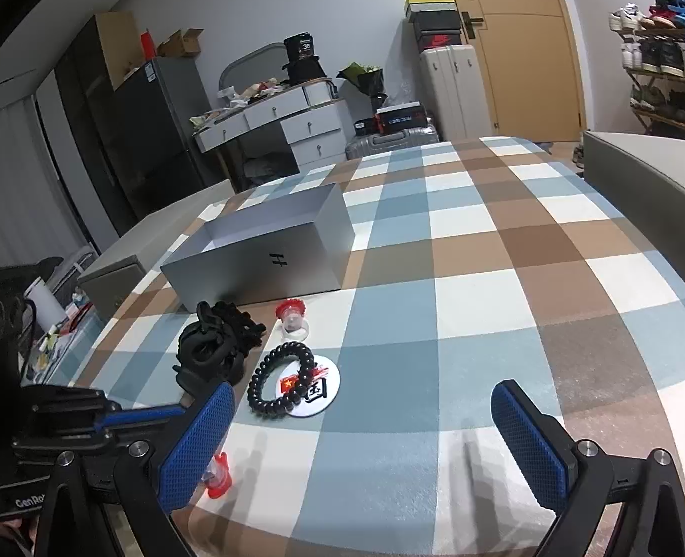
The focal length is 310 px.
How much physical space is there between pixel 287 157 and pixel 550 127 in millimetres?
1941

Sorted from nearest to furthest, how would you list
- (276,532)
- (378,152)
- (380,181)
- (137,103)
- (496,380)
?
(276,532), (496,380), (380,181), (378,152), (137,103)

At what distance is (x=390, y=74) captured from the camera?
68.35 inches

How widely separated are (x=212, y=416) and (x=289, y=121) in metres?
1.824

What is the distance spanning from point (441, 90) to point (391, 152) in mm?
1094

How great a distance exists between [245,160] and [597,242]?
89.91 inches

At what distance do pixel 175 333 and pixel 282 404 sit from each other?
190mm

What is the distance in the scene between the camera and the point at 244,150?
7.133ft

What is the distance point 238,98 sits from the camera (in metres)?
1.643

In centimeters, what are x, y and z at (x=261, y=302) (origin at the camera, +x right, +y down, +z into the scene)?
(-7.6, 2.2, 28.0)

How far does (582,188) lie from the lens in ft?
0.897

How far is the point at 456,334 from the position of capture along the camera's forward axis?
7.02 inches

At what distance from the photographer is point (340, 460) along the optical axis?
13.5cm

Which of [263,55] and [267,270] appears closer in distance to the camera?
[267,270]

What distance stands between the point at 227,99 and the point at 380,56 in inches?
41.57

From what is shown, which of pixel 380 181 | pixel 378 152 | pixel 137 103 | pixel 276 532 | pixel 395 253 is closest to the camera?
pixel 276 532

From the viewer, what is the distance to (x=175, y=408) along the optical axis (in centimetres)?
13.9

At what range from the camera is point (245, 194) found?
689 mm

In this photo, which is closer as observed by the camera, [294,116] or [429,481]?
[429,481]

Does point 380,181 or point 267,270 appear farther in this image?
point 380,181

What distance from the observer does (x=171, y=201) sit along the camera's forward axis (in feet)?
6.700

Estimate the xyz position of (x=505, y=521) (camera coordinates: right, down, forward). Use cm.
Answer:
(6.5, 10.0, 8.3)

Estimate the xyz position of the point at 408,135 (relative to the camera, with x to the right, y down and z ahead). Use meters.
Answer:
(0.306, -0.695, 1.344)
